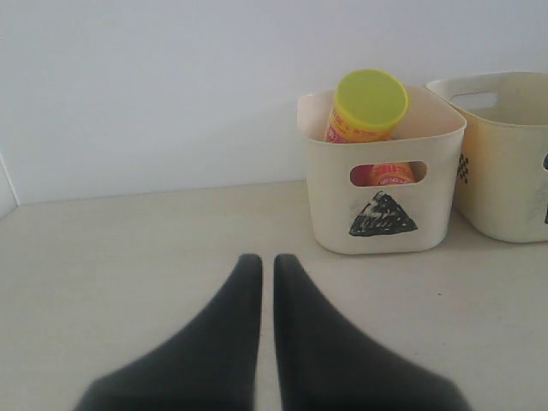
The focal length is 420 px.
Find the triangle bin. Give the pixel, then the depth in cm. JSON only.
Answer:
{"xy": [381, 200], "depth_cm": 44.1}

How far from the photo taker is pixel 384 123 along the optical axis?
0.400m

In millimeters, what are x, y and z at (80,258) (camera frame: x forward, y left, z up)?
(540, 243, -90)

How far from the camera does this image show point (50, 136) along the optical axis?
25.71 inches

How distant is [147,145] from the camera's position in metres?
0.659

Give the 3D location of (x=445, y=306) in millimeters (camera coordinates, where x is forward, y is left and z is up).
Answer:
(396, -162, -111)

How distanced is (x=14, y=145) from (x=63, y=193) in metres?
0.101

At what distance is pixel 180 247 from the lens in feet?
1.770

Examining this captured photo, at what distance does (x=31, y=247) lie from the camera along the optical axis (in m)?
0.578

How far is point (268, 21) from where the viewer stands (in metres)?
0.575

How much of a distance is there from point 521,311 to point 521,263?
7.6cm

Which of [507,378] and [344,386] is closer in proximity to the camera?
[344,386]

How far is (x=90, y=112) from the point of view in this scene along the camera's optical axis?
63.5 centimetres

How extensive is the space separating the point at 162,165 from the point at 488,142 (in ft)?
1.524

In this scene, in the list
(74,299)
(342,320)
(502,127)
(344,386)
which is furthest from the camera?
(74,299)

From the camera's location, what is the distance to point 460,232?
50.1cm

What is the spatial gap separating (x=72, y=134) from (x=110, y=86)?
0.335 ft

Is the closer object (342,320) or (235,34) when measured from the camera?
(342,320)
